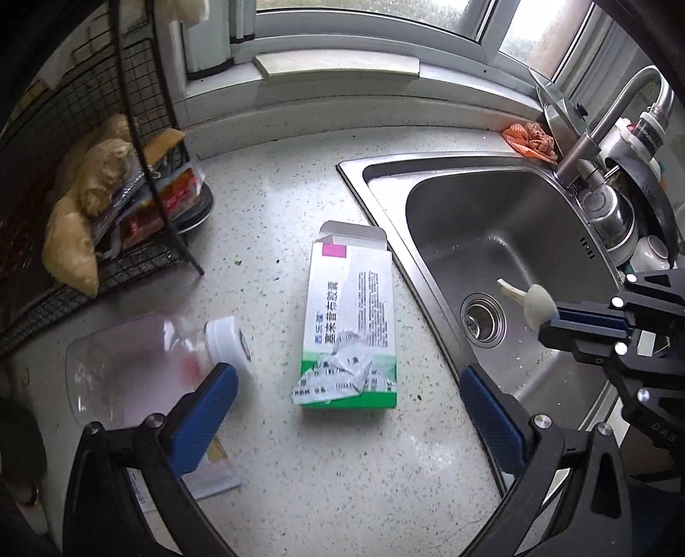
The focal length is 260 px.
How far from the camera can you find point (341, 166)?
0.242 m

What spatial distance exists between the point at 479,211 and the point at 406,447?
360mm

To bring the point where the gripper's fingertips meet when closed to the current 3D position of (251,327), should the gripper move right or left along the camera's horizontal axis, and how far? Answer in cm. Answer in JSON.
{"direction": "left", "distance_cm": 6.5}

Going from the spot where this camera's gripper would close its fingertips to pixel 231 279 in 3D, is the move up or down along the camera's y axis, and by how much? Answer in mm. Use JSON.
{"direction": "up", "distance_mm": 42}

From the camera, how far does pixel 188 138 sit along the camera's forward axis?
0.190 meters

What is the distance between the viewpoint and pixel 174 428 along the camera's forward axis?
0.060 meters

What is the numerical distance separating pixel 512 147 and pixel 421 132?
204 mm

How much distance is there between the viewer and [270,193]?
22.2 cm

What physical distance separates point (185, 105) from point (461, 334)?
31.3 centimetres

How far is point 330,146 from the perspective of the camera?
0.853ft

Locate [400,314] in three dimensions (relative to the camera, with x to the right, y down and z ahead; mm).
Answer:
(41, 19, 190)

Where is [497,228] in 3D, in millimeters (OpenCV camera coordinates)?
(299, -117, 444)

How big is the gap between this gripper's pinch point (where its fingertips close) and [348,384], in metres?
0.024

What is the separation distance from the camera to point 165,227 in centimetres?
13.0

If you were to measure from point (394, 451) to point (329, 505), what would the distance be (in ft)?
0.194

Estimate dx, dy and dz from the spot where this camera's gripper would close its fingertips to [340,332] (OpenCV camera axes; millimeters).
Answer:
(-3, -9, 22)

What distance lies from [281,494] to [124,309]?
0.187 meters

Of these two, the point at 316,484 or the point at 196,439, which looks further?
the point at 316,484

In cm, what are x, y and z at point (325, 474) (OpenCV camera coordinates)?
(-1.3, 12.2, 13.9)

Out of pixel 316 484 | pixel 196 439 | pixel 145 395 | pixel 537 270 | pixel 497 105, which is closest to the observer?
pixel 196 439

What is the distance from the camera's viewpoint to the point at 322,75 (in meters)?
0.196

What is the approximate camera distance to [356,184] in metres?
0.232

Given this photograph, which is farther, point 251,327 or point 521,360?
point 521,360

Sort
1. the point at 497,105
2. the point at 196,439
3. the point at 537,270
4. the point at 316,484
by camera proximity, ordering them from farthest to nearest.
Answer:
the point at 537,270 > the point at 497,105 > the point at 316,484 > the point at 196,439

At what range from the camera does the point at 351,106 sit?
0.245 m

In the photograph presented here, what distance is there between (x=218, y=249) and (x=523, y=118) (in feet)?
1.872
